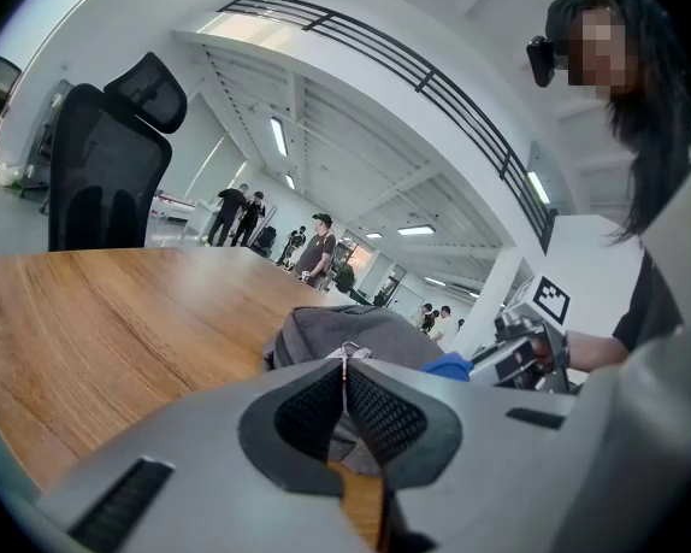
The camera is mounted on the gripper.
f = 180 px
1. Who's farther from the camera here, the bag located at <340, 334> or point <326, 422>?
the bag located at <340, 334>
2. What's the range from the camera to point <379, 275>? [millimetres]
4543 mm
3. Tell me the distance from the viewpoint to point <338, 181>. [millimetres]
3787 mm
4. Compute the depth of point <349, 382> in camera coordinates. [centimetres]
10.1 cm
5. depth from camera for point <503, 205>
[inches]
68.5 in
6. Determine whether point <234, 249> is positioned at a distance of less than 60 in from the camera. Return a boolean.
true
